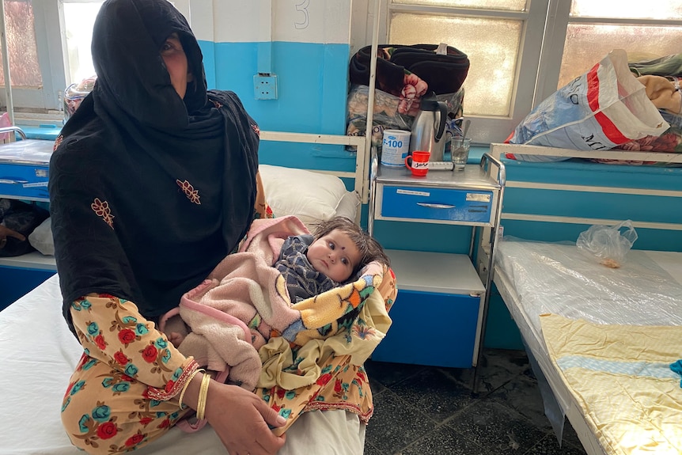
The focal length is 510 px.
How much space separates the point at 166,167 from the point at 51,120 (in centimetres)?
205

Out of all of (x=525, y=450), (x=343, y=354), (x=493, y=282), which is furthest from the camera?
(x=493, y=282)

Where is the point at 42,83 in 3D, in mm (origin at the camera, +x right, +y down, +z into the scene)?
(-1641, -791, 2795)

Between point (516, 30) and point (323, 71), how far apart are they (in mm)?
1012

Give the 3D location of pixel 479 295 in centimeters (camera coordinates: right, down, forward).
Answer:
(58, 29, 213)

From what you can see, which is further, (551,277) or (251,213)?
(551,277)

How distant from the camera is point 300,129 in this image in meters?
2.43

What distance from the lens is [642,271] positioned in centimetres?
208

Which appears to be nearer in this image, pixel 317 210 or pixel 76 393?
pixel 76 393

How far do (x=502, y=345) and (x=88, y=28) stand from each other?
276 centimetres

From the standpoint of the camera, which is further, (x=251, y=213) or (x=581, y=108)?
(x=581, y=108)

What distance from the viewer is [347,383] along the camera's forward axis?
1.27 meters

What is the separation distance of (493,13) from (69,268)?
2235mm

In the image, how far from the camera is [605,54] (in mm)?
2564

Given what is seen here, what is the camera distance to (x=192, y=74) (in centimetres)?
127

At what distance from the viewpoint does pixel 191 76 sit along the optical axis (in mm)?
1276

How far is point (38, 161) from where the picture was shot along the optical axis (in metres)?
2.12

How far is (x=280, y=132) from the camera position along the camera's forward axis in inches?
93.7

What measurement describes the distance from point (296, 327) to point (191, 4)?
1.76 metres

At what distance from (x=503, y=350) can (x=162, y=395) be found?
6.53ft

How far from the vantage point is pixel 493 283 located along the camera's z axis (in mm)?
2363

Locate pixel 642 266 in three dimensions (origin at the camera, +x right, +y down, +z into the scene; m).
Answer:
(1.27, 0.16, 2.14)

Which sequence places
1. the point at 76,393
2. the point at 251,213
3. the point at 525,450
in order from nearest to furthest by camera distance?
the point at 76,393 → the point at 251,213 → the point at 525,450
